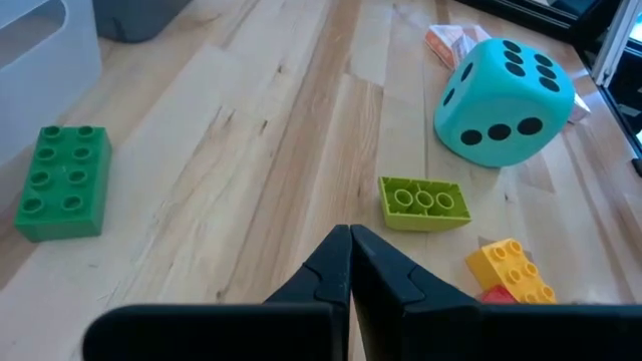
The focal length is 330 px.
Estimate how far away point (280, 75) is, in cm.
29.7
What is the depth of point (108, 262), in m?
0.171
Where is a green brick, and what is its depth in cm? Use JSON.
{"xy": [61, 210], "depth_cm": 16.1}
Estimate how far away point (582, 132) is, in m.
0.377
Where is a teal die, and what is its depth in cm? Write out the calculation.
Location: (505, 106)
Edges: (471, 161), (537, 51)
Size in the image = sqrt((537 - 471)^2 + (161 - 51)^2) = 128 px
True size ≈ 10.4 cm
Distance from the camera = focal length * true size / size in the image = 330 * 10.4 / 128 = 26.8 cm
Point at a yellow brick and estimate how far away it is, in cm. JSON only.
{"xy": [500, 266], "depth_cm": 21.1}
